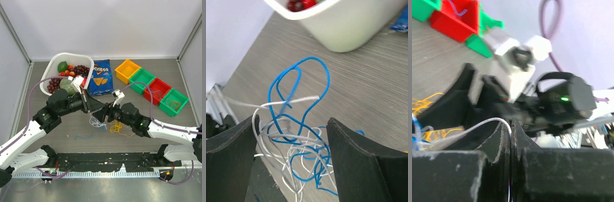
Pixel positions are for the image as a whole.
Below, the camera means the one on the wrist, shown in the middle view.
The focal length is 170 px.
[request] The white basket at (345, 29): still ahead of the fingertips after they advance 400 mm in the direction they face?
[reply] no
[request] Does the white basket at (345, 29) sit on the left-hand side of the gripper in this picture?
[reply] no
